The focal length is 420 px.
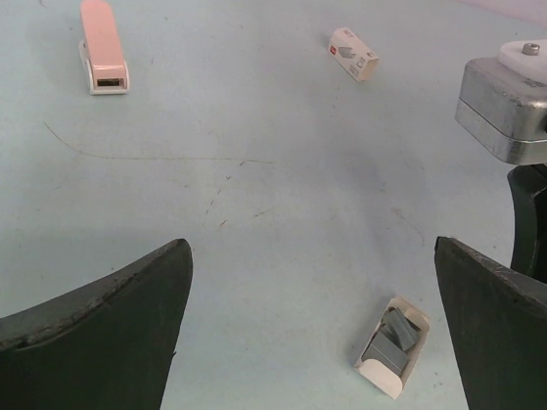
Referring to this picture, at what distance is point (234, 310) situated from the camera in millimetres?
267

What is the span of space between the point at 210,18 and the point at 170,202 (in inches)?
9.10

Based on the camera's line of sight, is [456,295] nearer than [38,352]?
No

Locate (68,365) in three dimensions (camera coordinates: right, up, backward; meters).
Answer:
(-0.037, -0.029, -0.081)

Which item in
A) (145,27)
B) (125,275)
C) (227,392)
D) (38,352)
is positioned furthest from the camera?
(145,27)

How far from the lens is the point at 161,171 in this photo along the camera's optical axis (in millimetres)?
311

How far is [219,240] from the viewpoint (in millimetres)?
292

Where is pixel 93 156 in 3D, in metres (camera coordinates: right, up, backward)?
(-0.123, 0.034, -0.303)

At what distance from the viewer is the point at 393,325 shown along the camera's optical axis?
0.918ft

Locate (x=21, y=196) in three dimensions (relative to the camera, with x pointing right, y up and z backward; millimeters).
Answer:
(-153, 6, -273)

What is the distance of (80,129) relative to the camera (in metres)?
0.312

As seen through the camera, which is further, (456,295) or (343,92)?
(343,92)

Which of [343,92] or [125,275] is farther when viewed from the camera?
[343,92]

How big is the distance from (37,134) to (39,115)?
18mm

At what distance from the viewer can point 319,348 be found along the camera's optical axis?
0.267m

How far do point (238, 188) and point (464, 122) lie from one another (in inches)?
7.84

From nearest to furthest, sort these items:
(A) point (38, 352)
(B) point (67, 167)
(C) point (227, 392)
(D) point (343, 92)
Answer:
(A) point (38, 352)
(C) point (227, 392)
(B) point (67, 167)
(D) point (343, 92)

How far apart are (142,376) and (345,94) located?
1.212ft

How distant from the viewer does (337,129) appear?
1.285 feet

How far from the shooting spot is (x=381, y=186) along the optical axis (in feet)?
1.198

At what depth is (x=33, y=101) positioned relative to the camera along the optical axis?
31.6 centimetres

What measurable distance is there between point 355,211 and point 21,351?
292 millimetres

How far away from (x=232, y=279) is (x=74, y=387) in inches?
7.73
